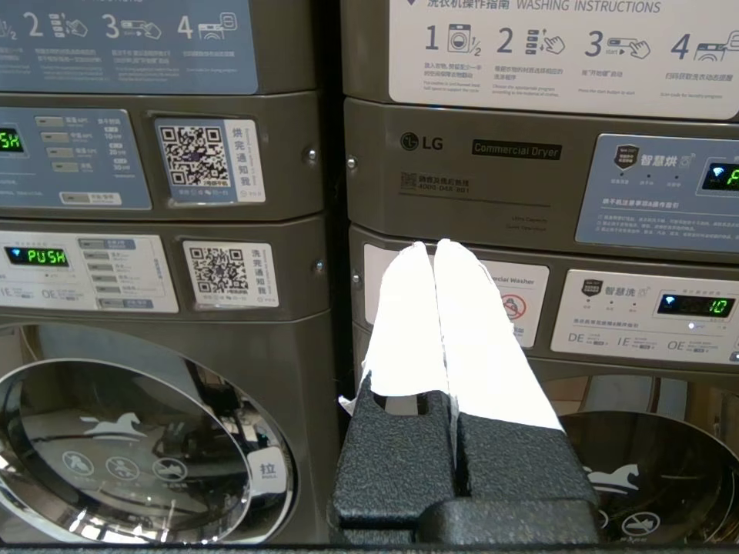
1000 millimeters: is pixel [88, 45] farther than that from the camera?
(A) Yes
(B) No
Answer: B
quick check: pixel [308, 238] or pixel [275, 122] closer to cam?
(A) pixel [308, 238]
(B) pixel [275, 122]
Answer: B
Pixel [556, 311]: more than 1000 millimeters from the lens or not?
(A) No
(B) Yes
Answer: A
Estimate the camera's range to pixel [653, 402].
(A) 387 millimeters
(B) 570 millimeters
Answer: B
